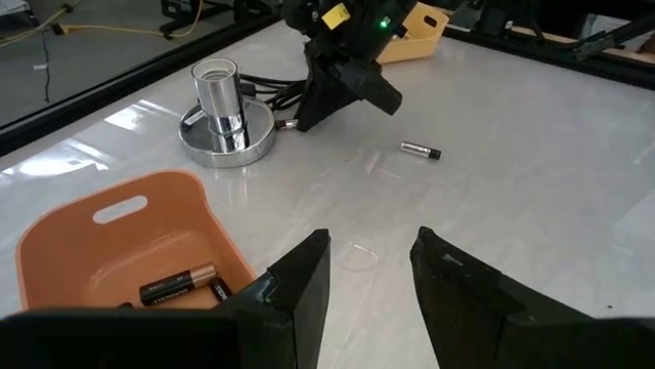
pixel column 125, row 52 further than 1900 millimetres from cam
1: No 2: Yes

2: Yes

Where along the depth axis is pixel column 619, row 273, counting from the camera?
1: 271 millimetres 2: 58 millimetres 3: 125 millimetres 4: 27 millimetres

1: 271 millimetres

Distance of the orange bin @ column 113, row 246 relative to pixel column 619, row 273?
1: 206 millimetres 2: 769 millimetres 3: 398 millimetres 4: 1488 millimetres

3: 398 millimetres

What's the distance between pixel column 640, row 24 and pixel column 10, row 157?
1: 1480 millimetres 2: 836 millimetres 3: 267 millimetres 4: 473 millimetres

2: 836 millimetres

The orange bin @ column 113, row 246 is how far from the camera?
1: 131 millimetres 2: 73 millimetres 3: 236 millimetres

3: 236 millimetres

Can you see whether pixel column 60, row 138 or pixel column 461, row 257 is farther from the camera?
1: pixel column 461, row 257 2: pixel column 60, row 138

2: pixel column 60, row 138

